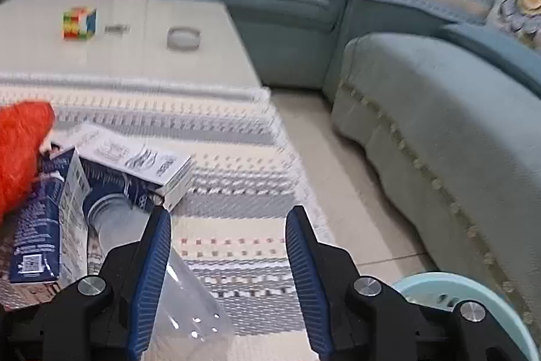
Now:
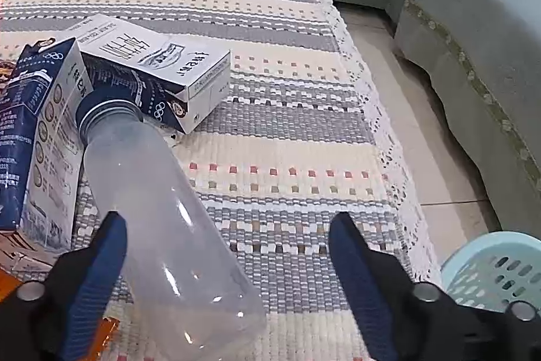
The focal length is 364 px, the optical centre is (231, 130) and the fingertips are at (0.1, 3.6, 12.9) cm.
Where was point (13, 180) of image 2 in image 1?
[50, 248]
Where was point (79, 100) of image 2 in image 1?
[83, 194]
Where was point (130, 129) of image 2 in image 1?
[129, 216]
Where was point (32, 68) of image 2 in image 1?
[47, 171]
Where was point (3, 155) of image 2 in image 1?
[40, 232]
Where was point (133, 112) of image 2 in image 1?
[126, 203]
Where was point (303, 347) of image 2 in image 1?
[261, 357]
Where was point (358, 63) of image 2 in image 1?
[290, 153]
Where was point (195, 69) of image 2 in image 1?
[168, 171]
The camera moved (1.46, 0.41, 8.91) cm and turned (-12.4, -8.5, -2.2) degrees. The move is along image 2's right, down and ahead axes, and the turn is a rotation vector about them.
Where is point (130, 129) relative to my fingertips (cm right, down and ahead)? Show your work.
Match in image 1: (129, 216)
Lens distortion: too large to triangulate
Estimated depth ≈ 17.6 cm
Right of the camera = (x - centre x) · depth / focal length = (130 - 231) · 17.6 / 364 = -4.9 cm
Down from the camera = (y - centre y) · depth / focal length = (129 - 130) · 17.6 / 364 = 0.0 cm
Offset = (right, down, depth) - fingertips = (-4.9, 0.0, 17.6) - (0.1, 3.6, 12.9) = (-5.0, -3.6, 4.7) cm
Between the fingers? no
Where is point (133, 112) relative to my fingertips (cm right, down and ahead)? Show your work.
Match in image 1: (126, 203)
Lens distortion: small
With the camera's turn undone = (126, 203) rotated by (12.4, 8.5, 2.2) degrees = (183, 119)
Parallax in x = 183 - 133 = 50 px
Pixels from centre = 183 - 231 = -48 px
Depth = (focal length · move right - pixels from centre · move ahead) / parallax = (364 · 1.46 - (-48) · 8.91) / 50 = (531.44 - (-427.68)) / 50 = 959.12 / 50 = 19.2 cm
Right of the camera = (x - centre x) · depth / focal length = (133 - 231) · 19.2 / 364 = -5.2 cm
Down from the camera = (y - centre y) · depth / focal length = (112 - 130) · 19.2 / 364 = -0.9 cm
Offset = (right, down, depth) - fingertips = (-5.2, -0.9, 19.2) - (0.1, 3.6, 12.9) = (-5.3, -4.5, 6.3) cm
Between the fingers? no
